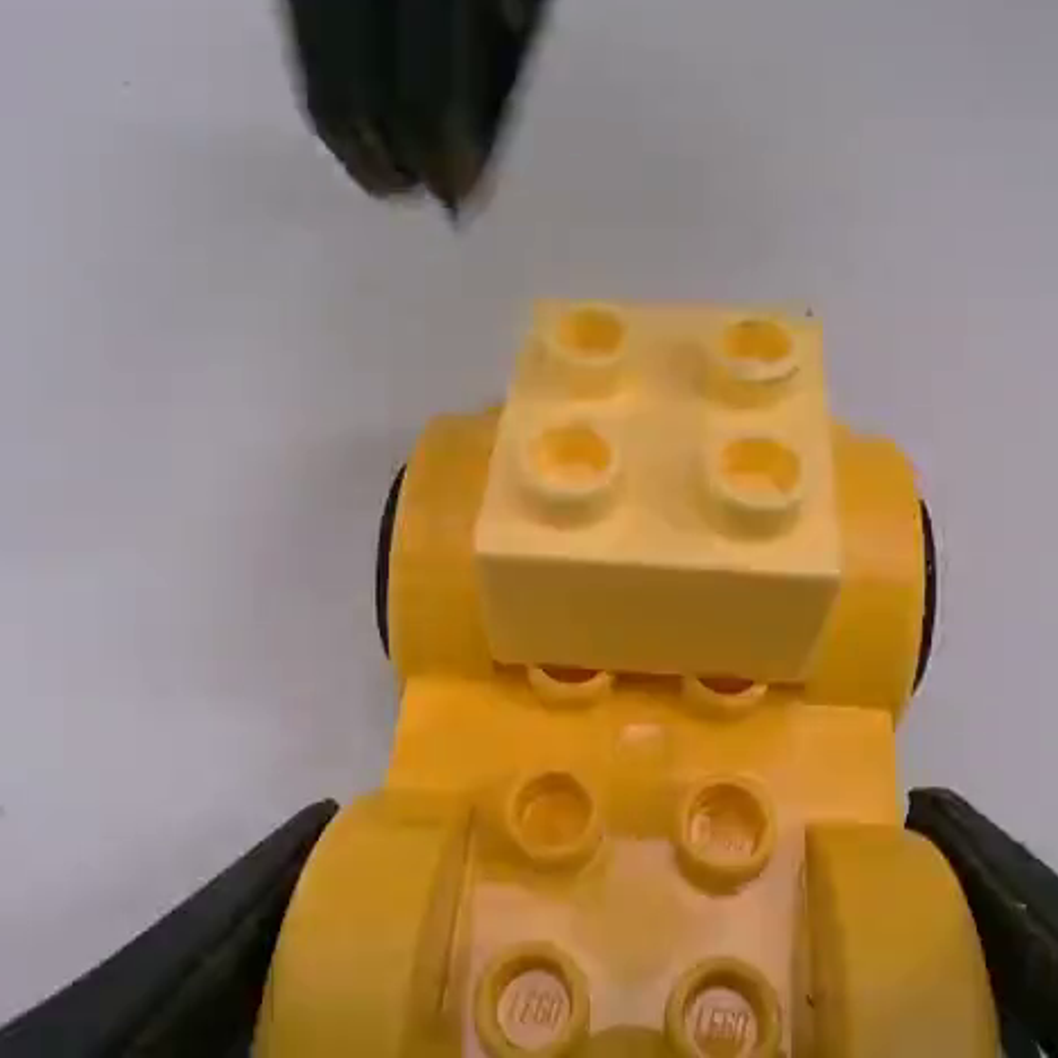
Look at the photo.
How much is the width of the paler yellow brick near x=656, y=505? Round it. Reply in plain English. The width of the paler yellow brick near x=656, y=505 is 3 cm.
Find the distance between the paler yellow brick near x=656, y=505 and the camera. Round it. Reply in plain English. The distance between the lens and the paler yellow brick near x=656, y=505 is 8 cm.
